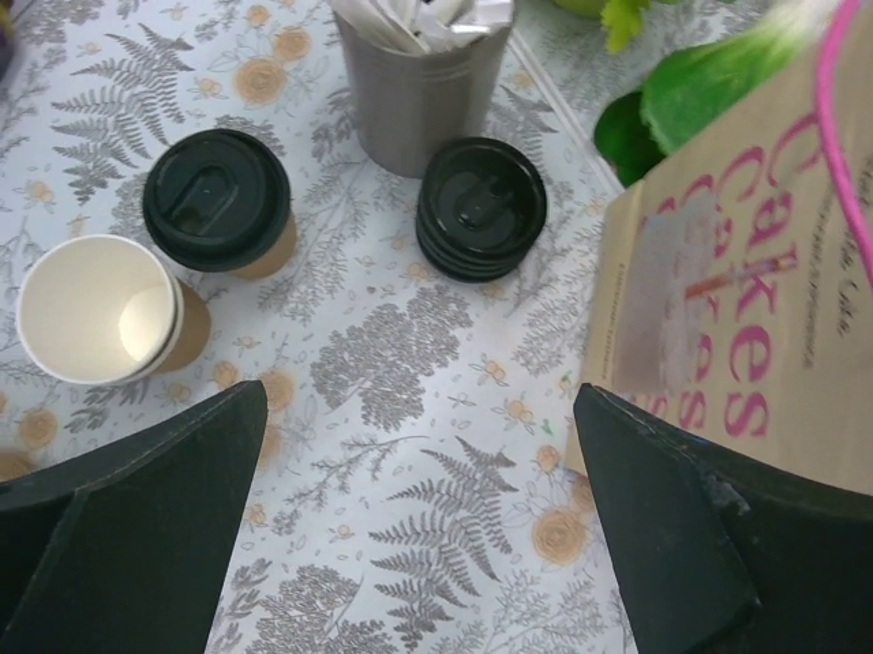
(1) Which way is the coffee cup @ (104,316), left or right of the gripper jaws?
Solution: Left, I think.
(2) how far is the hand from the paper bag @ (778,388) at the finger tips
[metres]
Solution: I'd put it at 0.151 metres.
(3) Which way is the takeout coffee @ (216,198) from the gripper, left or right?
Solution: The takeout coffee @ (216,198)? left.
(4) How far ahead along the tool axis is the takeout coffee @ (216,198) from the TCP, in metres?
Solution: Roughly 0.178 metres ahead of the tips.
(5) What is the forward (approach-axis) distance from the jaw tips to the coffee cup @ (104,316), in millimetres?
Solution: I'd say 156 millimetres.
